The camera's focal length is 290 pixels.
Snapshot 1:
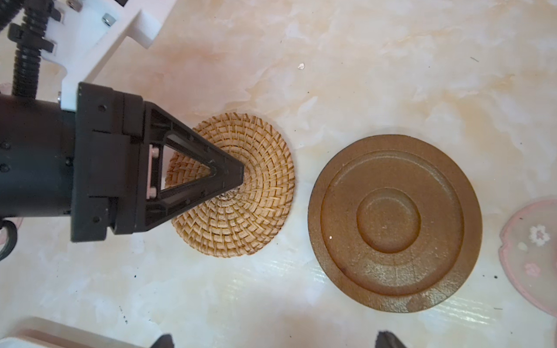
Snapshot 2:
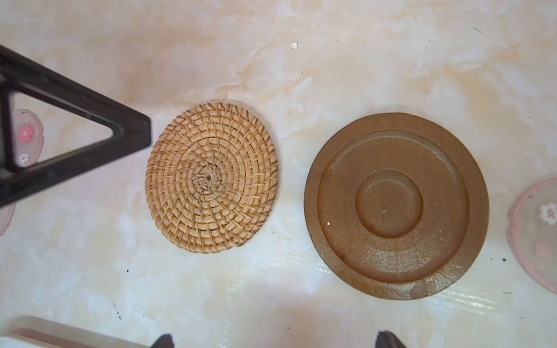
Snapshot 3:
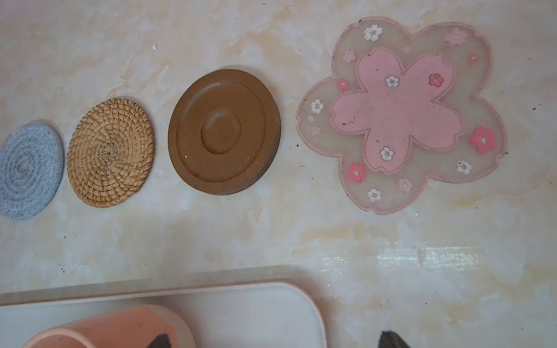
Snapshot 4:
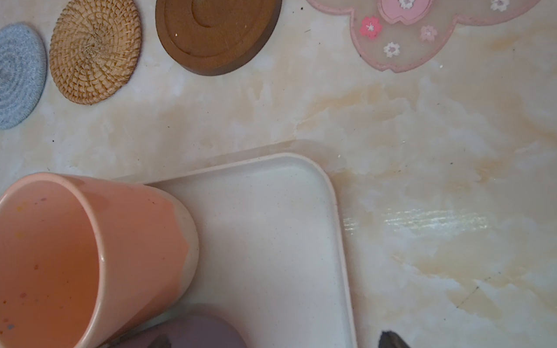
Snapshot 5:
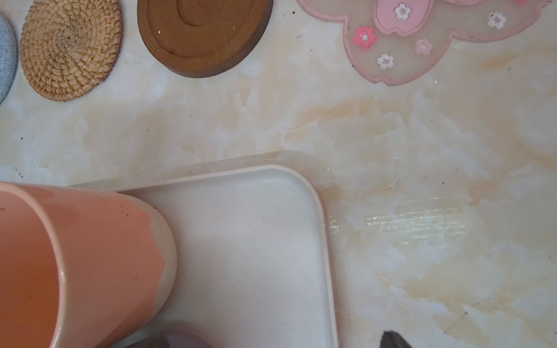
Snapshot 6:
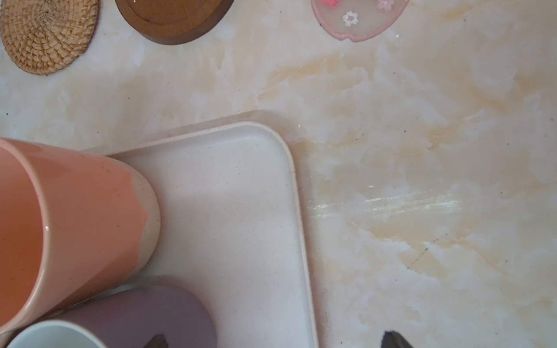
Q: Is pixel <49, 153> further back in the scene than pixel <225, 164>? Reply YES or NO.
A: NO
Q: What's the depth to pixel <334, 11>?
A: 208 millimetres
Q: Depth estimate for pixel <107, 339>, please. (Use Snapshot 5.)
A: 143 millimetres
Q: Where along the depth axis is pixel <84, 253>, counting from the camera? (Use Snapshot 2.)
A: 233 millimetres
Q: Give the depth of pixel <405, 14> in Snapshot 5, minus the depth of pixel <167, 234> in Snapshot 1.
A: -38 millimetres
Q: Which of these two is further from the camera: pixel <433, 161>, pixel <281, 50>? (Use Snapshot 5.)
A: Pixel <281, 50>
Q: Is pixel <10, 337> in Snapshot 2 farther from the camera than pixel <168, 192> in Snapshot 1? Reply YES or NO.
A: YES
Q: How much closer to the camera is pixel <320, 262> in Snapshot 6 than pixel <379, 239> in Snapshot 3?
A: 30 millimetres
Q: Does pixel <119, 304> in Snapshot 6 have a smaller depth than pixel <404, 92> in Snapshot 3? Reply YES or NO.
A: YES
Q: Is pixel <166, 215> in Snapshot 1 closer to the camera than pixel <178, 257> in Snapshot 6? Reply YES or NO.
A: YES
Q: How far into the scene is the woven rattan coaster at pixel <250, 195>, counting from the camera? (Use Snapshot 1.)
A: 222 millimetres
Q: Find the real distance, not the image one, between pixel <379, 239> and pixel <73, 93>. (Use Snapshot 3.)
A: 361 millimetres
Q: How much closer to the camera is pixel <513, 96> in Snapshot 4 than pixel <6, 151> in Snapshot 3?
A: 158 millimetres
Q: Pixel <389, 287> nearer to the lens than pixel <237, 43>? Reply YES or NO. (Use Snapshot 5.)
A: YES
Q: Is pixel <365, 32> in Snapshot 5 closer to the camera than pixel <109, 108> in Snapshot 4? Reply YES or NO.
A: YES
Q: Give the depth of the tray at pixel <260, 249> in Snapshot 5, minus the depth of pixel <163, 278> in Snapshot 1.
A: -32 millimetres
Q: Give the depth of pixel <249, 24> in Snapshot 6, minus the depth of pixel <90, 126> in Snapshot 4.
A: -48 millimetres
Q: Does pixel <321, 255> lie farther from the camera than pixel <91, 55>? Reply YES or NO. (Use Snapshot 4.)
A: NO
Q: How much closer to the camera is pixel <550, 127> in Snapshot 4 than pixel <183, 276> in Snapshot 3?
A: 81 millimetres
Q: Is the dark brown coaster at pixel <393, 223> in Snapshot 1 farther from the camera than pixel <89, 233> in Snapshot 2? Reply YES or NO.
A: NO
